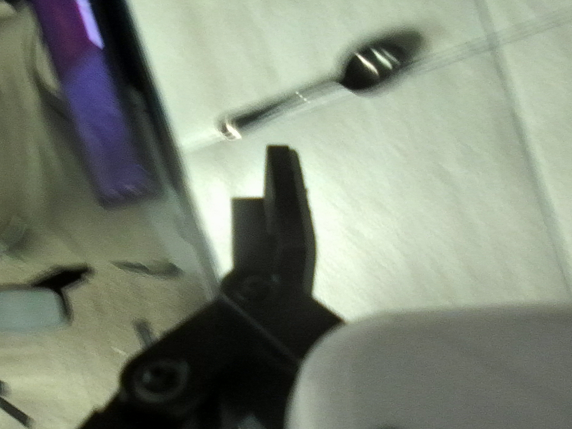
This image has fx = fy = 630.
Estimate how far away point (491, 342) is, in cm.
7.9
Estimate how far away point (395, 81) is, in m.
0.51
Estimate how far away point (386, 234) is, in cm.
54.4
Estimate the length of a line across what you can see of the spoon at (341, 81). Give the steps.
Actual span ≈ 19.2 cm
Endpoints: (232, 139), (420, 40)
Apparent span = √((420 − 232)² + (139 − 40)²) = 212 px
